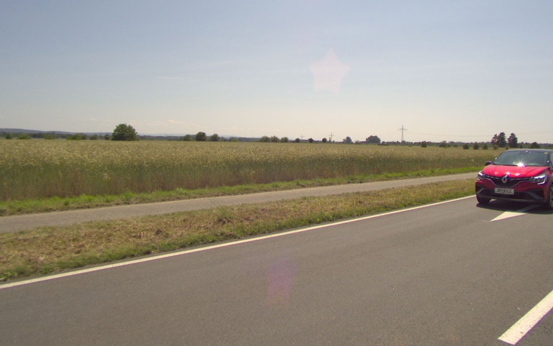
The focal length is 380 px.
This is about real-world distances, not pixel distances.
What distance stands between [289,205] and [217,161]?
664cm

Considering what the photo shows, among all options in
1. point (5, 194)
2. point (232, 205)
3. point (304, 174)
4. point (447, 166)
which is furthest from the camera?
point (447, 166)

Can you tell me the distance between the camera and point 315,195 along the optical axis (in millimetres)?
12051

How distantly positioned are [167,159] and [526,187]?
1157 centimetres

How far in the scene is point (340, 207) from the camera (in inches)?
376

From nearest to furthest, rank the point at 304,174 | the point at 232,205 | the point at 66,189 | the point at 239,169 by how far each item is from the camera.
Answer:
the point at 232,205, the point at 66,189, the point at 239,169, the point at 304,174

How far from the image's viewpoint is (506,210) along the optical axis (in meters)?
9.56

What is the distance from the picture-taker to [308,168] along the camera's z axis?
1845 cm

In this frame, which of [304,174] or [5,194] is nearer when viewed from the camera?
[5,194]

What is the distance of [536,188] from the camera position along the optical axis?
380 inches

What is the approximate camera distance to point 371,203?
9.93 metres

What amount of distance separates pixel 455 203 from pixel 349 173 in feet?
32.1

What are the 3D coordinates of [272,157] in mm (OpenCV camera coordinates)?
(-203, -671, 17237)

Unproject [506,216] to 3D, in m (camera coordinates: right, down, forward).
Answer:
(5.21, 0.95, 8.65)

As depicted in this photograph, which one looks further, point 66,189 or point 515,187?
point 66,189

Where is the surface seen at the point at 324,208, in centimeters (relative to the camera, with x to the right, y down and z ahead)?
(116, 82, 918)

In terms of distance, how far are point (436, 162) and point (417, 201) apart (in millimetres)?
18477

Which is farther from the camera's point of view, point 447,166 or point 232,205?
point 447,166

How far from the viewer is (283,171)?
675 inches

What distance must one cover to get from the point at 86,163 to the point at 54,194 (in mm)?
1271

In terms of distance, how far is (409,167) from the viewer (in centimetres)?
2484

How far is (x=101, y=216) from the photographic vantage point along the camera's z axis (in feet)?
29.7

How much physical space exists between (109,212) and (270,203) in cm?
412
